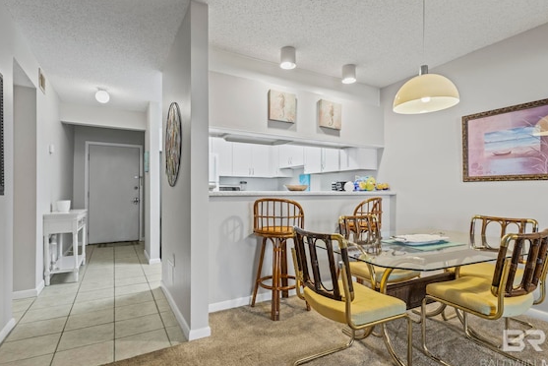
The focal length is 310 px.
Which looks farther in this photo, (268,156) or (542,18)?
(268,156)

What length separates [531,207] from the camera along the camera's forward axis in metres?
2.54

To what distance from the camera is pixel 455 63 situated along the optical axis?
10.5ft

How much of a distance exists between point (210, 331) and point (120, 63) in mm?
2848

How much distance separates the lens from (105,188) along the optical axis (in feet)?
19.8

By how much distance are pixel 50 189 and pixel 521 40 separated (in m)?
5.30

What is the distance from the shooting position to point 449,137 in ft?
10.6

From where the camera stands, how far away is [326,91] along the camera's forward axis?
3.70m

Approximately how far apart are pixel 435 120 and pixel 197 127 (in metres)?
2.65

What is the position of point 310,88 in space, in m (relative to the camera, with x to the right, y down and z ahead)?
(0.43, -1.11, 3.58)

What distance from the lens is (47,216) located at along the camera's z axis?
349 centimetres

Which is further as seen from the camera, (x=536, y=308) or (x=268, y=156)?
(x=268, y=156)

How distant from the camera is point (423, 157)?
3506 mm

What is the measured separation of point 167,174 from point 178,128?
67 cm

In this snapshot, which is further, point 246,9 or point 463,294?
point 246,9

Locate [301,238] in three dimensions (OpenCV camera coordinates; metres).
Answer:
(0.15, 0.31, 1.69)

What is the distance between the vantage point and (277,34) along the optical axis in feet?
8.95

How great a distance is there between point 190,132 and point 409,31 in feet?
6.85

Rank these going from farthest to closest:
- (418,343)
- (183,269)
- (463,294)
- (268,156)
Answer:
(268,156) > (183,269) > (418,343) > (463,294)

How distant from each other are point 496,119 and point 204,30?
2703 mm

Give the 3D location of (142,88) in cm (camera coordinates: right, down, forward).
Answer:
(-173, -125, 410)

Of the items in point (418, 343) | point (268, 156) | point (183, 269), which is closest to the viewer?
point (418, 343)

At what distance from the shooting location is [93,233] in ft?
19.6
